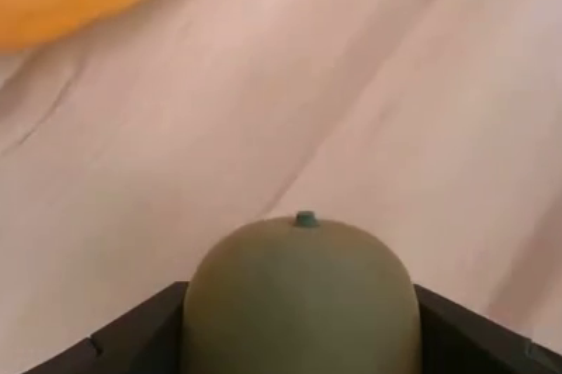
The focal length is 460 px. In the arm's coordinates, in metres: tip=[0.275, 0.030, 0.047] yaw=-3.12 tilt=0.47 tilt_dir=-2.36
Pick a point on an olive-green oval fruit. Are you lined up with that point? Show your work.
Olive-green oval fruit: at (298, 339)
Where the gripper would land: (303, 299)
Gap right in the picture: about -0.014 m
Gap up in the picture: about -0.001 m
Picture right, in the arm's axes = (cos(yaw), sin(yaw)) = (cos(-3.12), sin(-3.12)) = (-1.000, -0.022)
Picture up, in the arm's axes = (-sin(yaw), cos(yaw)) = (0.022, -1.000)
Move = gap right * picture right + gap up * picture up = -0.014 * (-1.000, -0.022) + (-0.001) * (0.022, -1.000) = (0.014, 0.001) m
Target = tip + move = (0.275, 0.030) + (0.014, 0.001) = (0.289, 0.031) m
Distance to move = sqrt(0.014^2 + 0.001^2) = 0.014 m
Lined up (within 0.02 m)? 0.014 < 0.02, so yes
